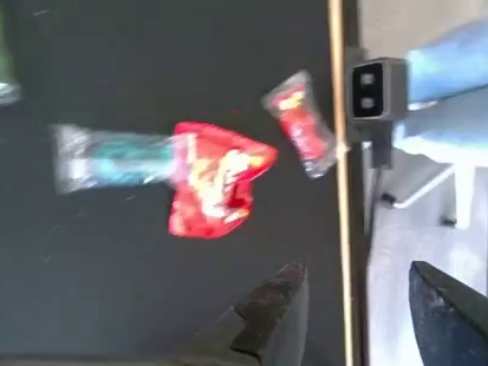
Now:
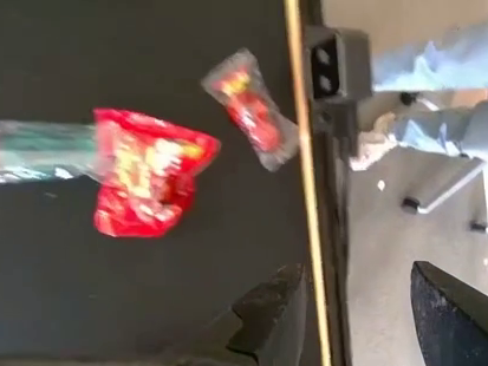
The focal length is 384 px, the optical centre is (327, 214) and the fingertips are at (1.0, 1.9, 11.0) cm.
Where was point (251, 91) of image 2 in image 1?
[303, 107]
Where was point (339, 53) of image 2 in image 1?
[385, 79]
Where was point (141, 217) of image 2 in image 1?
[208, 219]
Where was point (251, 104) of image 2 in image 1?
[302, 119]
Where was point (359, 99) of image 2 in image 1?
[397, 119]
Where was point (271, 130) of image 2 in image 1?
[316, 142]
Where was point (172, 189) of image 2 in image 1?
[234, 194]
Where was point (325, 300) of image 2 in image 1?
[350, 294]
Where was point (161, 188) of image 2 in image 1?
[227, 193]
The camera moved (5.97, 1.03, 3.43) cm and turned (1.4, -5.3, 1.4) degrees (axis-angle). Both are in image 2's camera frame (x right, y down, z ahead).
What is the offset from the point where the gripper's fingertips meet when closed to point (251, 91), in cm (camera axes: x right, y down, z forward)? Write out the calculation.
Same point in image 1: (303, 107)
Lens distortion: small
Corrected for the turn = (303, 107) rotated by (-1.4, 5.3, -1.4) degrees = (336, 117)
Parallax in x = 336 − 251 = 85 px
Pixels from centre = 336 − 327 = 9 px
Depth = (focal length × move right − pixels from centre × move ahead) / parallax = (384 × 5.97 − 9 × 3.43) / 85 = (2292.48 − 30.87) / 85 = 2261.61 / 85 = 26.6 cm
Right of the camera = (x − centre x) × depth / focal length = (251 − 327) × 26.6 / 384 = -5.3 cm
Down from the camera = (y − centre y) × depth / focal length = (91 − 214) × 26.6 / 384 = -8.5 cm
Offset = (right, down, depth) − fingertips = (-5.3, -8.5, 26.6) − (1.0, 1.9, 11.0) = (-6.3, -10.4, 15.6) cm
Would the fingertips close on that exact spot? no
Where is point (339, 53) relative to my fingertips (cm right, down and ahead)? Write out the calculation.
Same point in image 1: (385, 79)
Lens distortion: small
Corrected for the turn = (385, 79) rotated by (-1.4, 5.3, -1.4) degrees = (418, 85)
Parallax in x = 418 − 339 = 79 px
Pixels from centre = 418 − 327 = 91 px
Depth = (focal length × move right − pixels from centre × move ahead) / parallax = (384 × 5.97 − 91 × 3.43) / 79 = (2292.48 − 312.13) / 79 = 1980.35 / 79 = 25.1 cm
Right of the camera = (x − centre x) × depth / focal length = (339 − 327) × 25.1 / 384 = 0.8 cm
Down from the camera = (y − centre y) × depth / focal length = (53 − 214) × 25.1 / 384 = -10.5 cm
Offset = (right, down, depth) − fingertips = (0.8, -10.5, 25.1) − (1.0, 1.9, 11.0) = (-0.2, -12.4, 14.1) cm
Would the fingertips close on that exact spot? no
